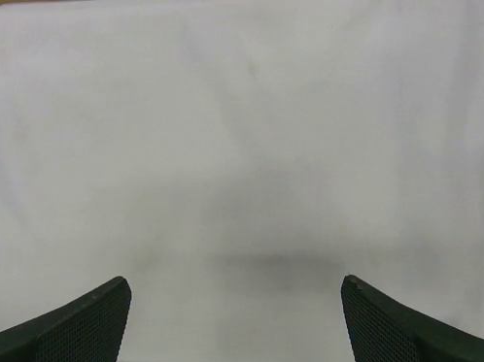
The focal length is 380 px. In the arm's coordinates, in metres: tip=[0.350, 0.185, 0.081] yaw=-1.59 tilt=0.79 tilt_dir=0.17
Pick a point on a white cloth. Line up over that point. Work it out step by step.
White cloth: at (231, 155)
Spot straight below the gripper: (260, 258)
Offset right in the picture ≈ -0.015 m
Offset up in the picture ≈ 0.058 m
Picture right, in the arm's axes = (cos(yaw), sin(yaw)) = (cos(-1.59), sin(-1.59)) = (-0.019, -1.000)
Picture up, in the arm's axes = (-sin(yaw), cos(yaw)) = (1.000, -0.019)
Move = offset right × picture right + offset up × picture up = -0.015 × (-0.019, -1.000) + 0.058 × (1.000, -0.019) = (0.058, 0.014) m
New position = tip + move = (0.350, 0.185) + (0.058, 0.014) = (0.408, 0.199) m
Distance to move = √(0.058² + 0.014²) = 0.060 m
Lined up already (within 0.02 m)? 0.060 ≥ 0.02, so no
